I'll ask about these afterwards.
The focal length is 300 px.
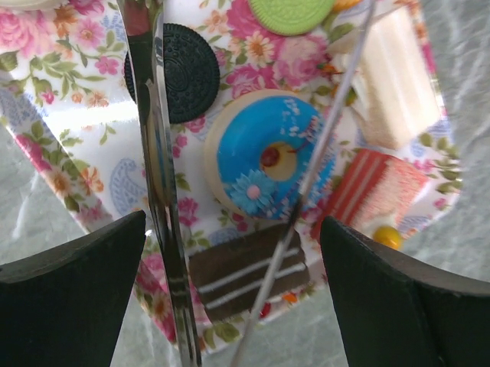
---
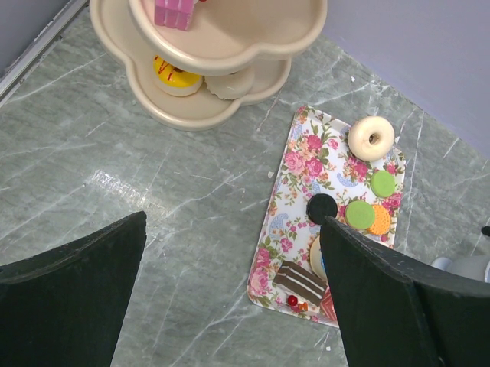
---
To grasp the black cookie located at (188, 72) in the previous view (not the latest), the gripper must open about 0.026 meters.
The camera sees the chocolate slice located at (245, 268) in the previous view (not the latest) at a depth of 0.162 meters.
